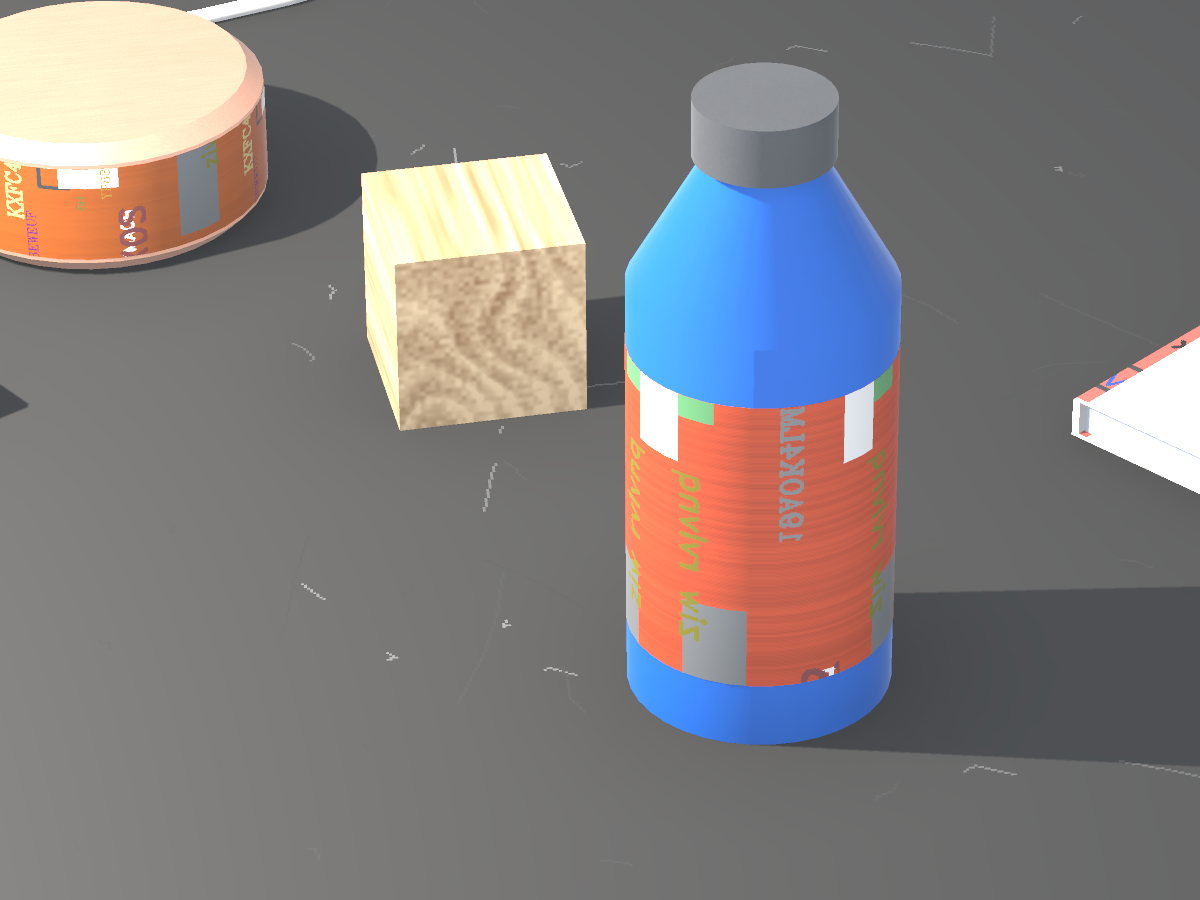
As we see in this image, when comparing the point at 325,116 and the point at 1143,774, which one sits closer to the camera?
the point at 1143,774

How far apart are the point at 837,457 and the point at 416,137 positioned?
294 millimetres

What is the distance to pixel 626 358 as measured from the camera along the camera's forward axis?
1.07m

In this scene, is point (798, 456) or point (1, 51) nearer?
point (798, 456)

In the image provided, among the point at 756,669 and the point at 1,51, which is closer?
the point at 756,669

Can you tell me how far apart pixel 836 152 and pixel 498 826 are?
0.513ft

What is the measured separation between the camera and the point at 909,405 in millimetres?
1214

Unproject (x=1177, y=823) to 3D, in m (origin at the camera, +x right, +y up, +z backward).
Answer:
(0.120, -0.077, -1.071)

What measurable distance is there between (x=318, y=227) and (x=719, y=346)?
262mm

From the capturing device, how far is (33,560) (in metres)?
1.16

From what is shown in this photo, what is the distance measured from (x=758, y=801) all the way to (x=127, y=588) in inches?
6.34

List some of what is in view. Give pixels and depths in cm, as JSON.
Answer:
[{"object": "bottle", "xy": [761, 426], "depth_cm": 105.5}]

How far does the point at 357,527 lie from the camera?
1.17 metres

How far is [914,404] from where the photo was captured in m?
1.21

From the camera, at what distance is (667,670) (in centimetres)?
109.6

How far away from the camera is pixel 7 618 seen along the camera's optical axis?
1.14 m

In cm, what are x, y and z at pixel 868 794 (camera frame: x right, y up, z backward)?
(5.6, -7.2, -108.0)

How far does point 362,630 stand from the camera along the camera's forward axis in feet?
3.72
